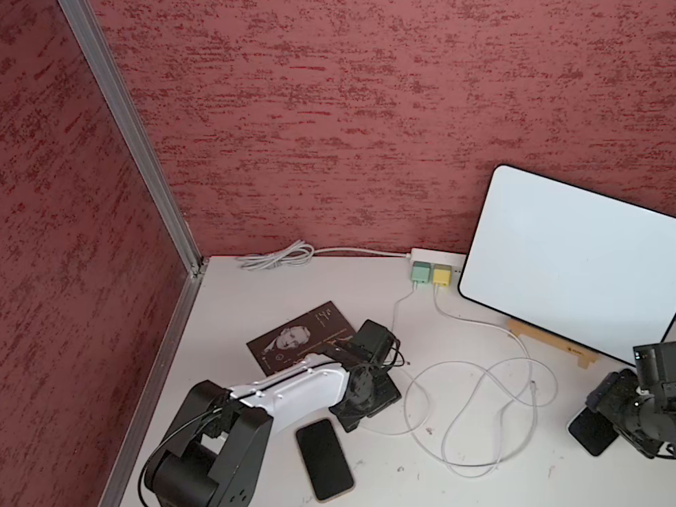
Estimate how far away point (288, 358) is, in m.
1.028
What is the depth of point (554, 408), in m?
0.990
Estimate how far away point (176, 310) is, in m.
1.198
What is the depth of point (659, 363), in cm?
62.1
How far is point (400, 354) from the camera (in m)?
0.815
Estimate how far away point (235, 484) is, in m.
0.479
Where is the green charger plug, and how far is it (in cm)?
(420, 271), 118.2 cm
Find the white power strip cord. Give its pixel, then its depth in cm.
(295, 253), 122.0 cm
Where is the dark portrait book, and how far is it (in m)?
(324, 326), 1.089 m
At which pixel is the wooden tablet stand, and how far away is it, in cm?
(587, 356), 101.1 cm
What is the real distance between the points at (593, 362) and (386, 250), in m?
0.553
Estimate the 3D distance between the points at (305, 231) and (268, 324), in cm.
25.1
